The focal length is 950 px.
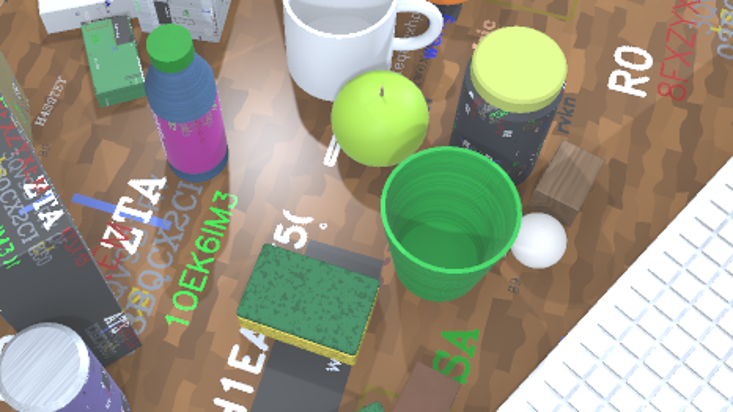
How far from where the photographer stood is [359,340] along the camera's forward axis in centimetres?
65.1

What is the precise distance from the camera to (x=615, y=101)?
0.773 m

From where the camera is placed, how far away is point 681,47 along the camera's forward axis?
797 millimetres

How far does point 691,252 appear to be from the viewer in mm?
701

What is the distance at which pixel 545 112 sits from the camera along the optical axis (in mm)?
638

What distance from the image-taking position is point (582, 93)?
0.776m

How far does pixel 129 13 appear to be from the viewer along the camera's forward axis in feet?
2.582

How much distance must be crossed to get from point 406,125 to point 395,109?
0.014 metres

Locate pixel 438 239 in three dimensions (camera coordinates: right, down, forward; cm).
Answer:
(5.2, 2.5, 71.2)

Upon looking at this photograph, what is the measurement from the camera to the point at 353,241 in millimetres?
714

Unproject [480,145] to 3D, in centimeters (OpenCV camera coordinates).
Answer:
(8.0, -4.3, 67.7)

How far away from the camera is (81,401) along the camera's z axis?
0.538m

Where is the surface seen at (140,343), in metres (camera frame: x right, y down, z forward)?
(-0.159, 0.097, 0.668)
